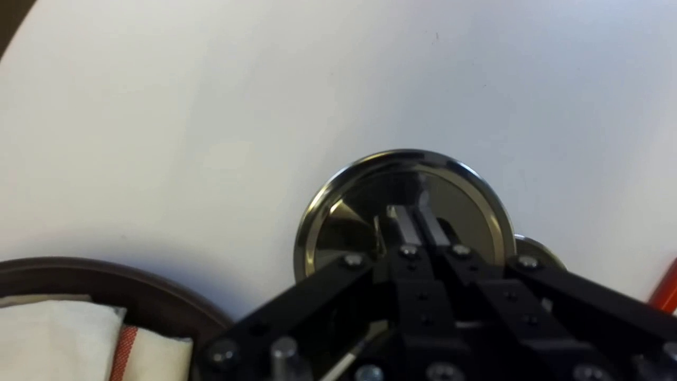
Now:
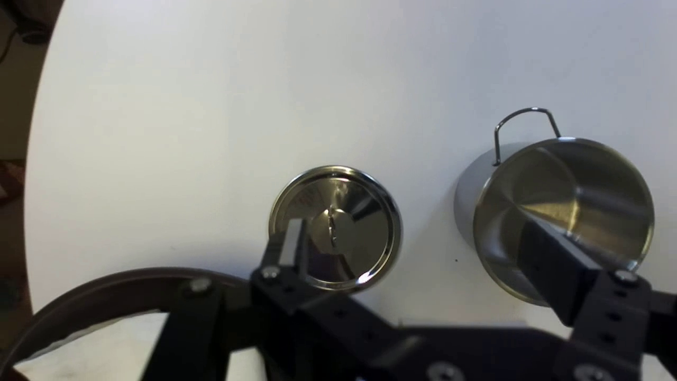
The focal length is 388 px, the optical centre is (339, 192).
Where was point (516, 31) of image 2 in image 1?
[507, 131]
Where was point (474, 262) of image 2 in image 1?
hidden
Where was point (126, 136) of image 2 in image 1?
[106, 112]
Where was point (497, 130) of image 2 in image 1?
hidden
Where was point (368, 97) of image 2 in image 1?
[362, 148]
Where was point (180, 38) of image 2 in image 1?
[194, 33]
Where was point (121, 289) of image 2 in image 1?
[59, 272]
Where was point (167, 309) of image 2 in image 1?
[100, 298]
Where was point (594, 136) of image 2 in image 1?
[544, 240]
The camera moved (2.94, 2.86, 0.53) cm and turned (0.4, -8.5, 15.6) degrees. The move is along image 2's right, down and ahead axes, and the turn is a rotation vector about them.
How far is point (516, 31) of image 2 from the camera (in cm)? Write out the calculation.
In image 1: (507, 131)
Lens distortion: small
Corrected for the turn = (507, 131) rotated by (-0.4, 8.5, -15.6) degrees = (555, 75)
Parallax in y = 75 - 31 = 44 px
Pixels from centre = 75 - 192 = -117 px
Depth = (focal length * move down - pixels from centre * move ahead) / parallax = (388 * 2.86 - (-117) * 0.53) / 44 = (1109.68 - (-62.01)) / 44 = 1171.69 / 44 = 26.6 cm
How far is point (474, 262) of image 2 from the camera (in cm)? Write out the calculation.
In image 1: hidden, so can't triangulate
Estimated depth ~ 29.3 cm
